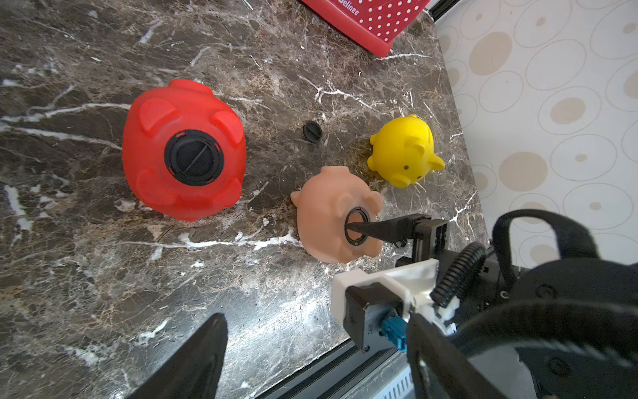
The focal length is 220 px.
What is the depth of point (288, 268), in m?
0.313
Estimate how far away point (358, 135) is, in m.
0.435
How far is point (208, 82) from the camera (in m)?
0.297
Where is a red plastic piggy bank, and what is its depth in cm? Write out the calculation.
Position in the image: (184, 140)
Edges: (177, 219), (191, 81)
Apparent size = √((191 - 177)² + (219 - 81)²) = 139 px
True size ≈ 11.8 cm
Distance = focal length · true size / apparent size = 220 · 11.8 / 139 = 18.7 cm
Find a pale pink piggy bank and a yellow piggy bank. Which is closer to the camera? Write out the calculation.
Pale pink piggy bank: pixel (335, 198), depth ≈ 25.4 cm
Yellow piggy bank: pixel (404, 158), depth ≈ 36.6 cm
Compare the depths: 25.4 < 36.6
Closer: pale pink piggy bank
